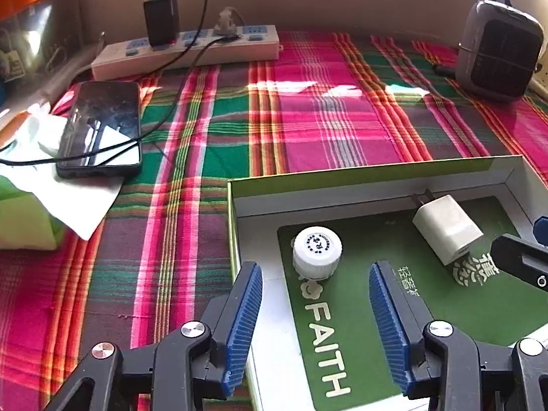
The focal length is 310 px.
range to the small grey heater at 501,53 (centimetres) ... 31.6
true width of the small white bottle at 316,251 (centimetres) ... 3.0
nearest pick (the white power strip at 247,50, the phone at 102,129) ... phone
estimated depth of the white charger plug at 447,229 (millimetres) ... 183
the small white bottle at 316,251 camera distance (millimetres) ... 167
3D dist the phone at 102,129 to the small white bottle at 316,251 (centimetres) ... 21.1
